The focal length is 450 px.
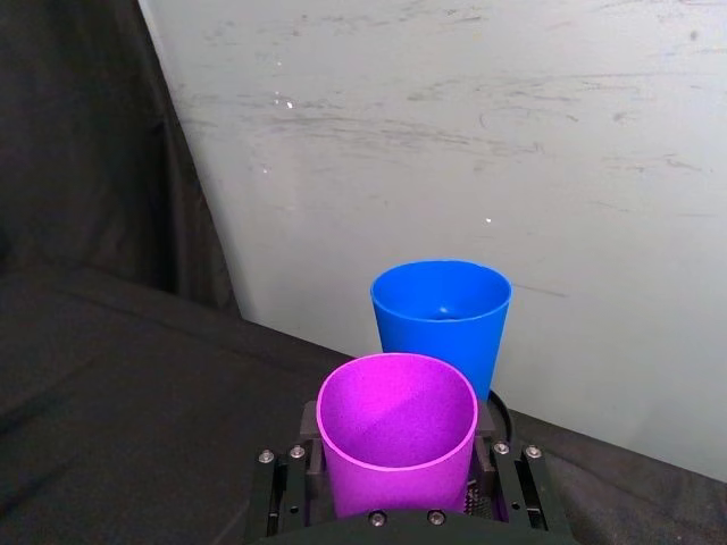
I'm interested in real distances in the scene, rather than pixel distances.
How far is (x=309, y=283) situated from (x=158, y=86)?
43.3cm

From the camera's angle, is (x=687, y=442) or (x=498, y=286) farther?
(x=687, y=442)

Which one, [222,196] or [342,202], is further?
[222,196]

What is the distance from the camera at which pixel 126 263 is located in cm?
79.4

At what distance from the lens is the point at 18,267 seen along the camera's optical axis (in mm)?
687

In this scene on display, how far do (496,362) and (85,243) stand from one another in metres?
0.696

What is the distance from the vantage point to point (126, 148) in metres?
0.753

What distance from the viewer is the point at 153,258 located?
2.772ft

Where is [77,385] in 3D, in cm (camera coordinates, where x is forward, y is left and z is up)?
(43.9, 28.2, -11.1)

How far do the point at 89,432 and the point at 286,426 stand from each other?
0.175 metres

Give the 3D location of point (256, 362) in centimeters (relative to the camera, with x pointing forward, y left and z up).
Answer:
(44.5, 10.6, -8.9)

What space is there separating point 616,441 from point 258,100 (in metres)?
0.746

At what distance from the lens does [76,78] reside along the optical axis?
2.210 ft

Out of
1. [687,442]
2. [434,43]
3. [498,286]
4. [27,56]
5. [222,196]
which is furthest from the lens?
[222,196]

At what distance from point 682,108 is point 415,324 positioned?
15.85 inches

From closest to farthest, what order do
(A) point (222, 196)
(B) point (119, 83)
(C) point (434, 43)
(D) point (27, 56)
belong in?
1. (C) point (434, 43)
2. (D) point (27, 56)
3. (B) point (119, 83)
4. (A) point (222, 196)

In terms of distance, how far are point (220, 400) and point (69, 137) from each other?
1.761 feet

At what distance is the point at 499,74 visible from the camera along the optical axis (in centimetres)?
49.4

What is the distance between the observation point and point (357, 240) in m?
0.737

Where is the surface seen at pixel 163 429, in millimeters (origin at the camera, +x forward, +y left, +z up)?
(381, 171, -134)

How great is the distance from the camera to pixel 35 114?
648mm

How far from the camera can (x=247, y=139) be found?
77.0 centimetres

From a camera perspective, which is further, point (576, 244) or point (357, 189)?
point (357, 189)
